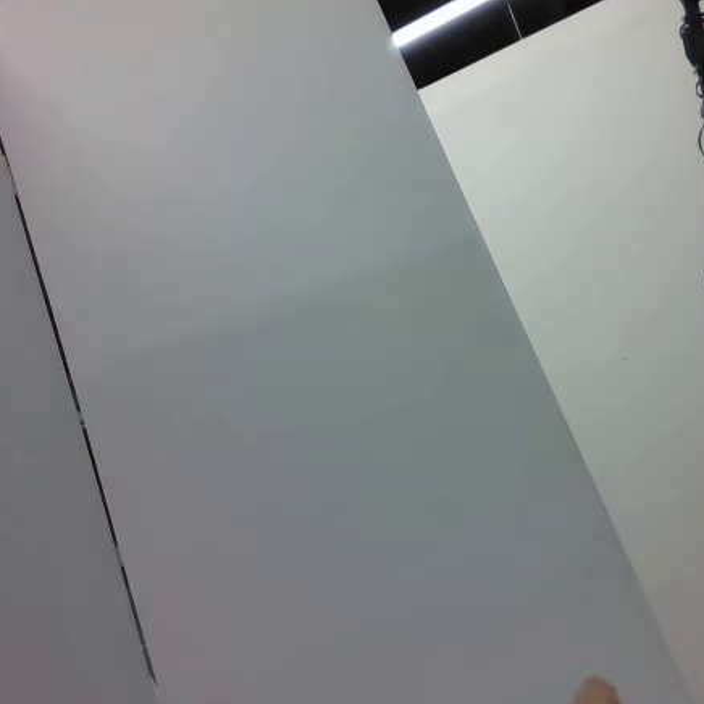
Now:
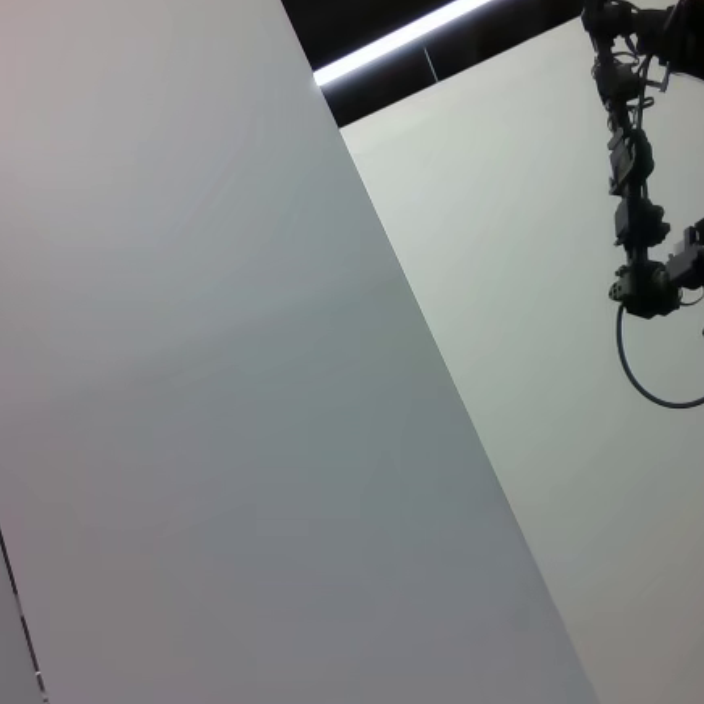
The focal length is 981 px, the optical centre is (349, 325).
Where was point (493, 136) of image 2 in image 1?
[577, 94]
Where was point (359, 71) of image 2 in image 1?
[440, 29]
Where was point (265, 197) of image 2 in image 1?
[345, 163]
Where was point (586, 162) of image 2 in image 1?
[674, 119]
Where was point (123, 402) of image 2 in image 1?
[210, 361]
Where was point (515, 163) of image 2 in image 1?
[600, 122]
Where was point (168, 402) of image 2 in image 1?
[253, 361]
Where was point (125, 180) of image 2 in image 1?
[211, 147]
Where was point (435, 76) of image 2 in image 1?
[519, 33]
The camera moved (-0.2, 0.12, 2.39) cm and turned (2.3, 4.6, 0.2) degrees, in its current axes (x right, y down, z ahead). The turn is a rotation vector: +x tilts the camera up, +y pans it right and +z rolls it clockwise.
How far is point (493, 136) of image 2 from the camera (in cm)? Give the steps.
Same point in image 1: (577, 94)
Lens distortion: small
Corrected for the turn = (577, 94) rotated by (-2.3, -4.6, -0.2) degrees = (493, 138)
Disparity in y = 138 - 136 = 2 px, too small to triangulate
Depth by eye ≈ 302.0 cm
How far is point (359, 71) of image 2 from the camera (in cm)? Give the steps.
Same point in image 1: (440, 29)
Lens distortion: small
Corrected for the turn = (440, 29) rotated by (-2.3, -4.6, -0.2) degrees = (359, 72)
Disparity in y = 72 - 71 = 1 px, too small to triangulate
Depth by eye ≈ 426.0 cm
